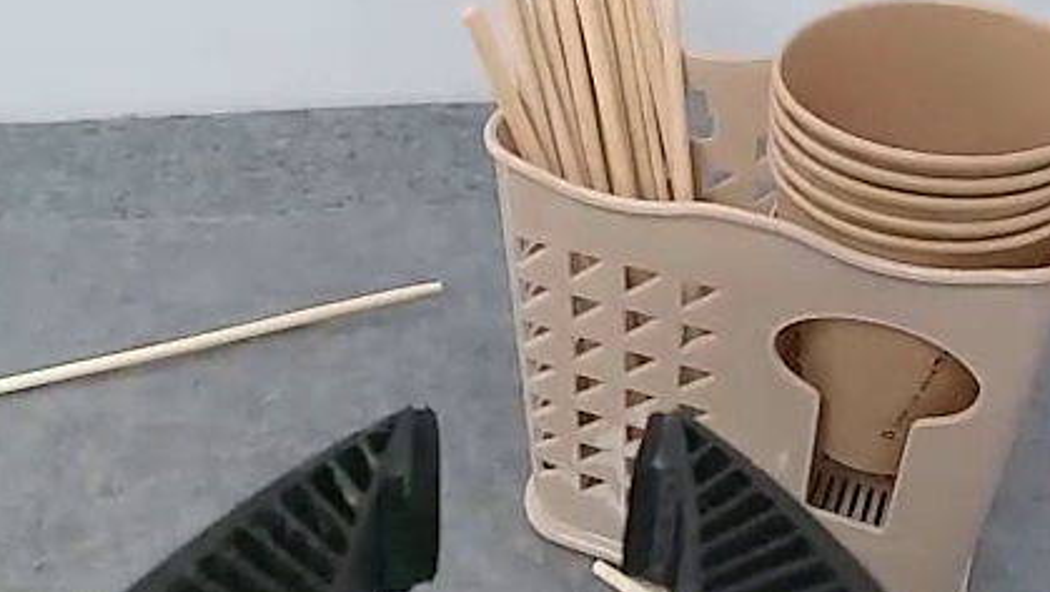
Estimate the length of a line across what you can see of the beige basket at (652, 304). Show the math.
Real size ≈ 13.5 cm
Opposite edges: (506, 254), (1020, 414)
Apparent size = √((1020 - 506)² + (414 - 254)²) = 538 px
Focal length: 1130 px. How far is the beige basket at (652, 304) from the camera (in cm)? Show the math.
Distance from the camera = focal length × real size / apparent size = 1130 × 13.5 / 538 = 28.4 cm
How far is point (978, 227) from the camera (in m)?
0.241
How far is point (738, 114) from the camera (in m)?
0.328
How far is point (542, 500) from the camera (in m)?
0.374
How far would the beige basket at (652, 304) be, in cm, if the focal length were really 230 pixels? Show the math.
Distance from the camera = focal length × real size / apparent size = 230 × 13.5 / 538 = 5.8 cm
